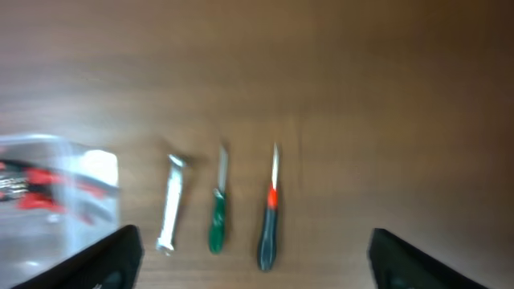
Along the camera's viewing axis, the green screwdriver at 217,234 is 30.1 centimetres out.
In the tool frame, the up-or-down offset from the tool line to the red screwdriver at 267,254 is 16.7 centimetres down.
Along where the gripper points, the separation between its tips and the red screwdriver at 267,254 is 14.6 centimetres.
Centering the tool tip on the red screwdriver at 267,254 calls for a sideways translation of 1.3 centimetres to the right.
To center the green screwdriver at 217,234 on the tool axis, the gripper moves 4.4 centimetres to the left and 14.9 centimetres down.
